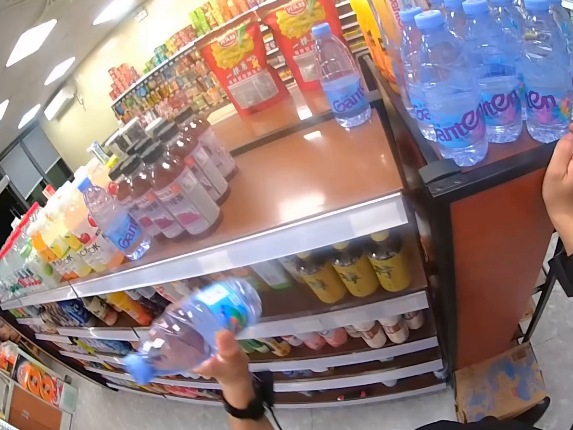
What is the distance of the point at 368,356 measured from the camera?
0.950 m

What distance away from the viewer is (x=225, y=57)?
708 mm

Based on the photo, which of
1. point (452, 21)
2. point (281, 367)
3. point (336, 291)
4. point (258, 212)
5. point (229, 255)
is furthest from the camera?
point (281, 367)

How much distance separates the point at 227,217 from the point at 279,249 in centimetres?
54.5

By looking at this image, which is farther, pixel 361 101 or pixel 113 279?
pixel 113 279

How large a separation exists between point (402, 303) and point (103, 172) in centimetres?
72.8

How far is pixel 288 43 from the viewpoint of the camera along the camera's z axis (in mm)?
661

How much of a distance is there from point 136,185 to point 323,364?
868 mm

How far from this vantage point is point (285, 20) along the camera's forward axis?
24.22 inches

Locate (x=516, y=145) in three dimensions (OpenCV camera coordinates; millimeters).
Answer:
(302, -89, 296)

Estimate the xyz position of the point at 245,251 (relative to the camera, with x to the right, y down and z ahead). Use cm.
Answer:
(-6.2, 5.5, 43.8)

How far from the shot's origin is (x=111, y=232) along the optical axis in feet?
1.678

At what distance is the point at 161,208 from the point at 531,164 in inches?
22.17

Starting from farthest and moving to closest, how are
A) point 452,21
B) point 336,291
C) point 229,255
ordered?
point 336,291 > point 229,255 > point 452,21

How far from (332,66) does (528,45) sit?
0.314 meters

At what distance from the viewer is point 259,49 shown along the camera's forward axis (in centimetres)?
68.2

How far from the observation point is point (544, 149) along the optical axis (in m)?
0.267

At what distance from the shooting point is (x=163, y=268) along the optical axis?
511 mm

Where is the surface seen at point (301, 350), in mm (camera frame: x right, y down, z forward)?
(36, 434, 876)

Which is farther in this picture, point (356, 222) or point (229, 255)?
point (229, 255)

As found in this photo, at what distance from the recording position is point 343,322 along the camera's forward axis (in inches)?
22.86

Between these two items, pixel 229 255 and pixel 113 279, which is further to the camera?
pixel 113 279

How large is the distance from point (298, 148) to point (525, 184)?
0.618 metres
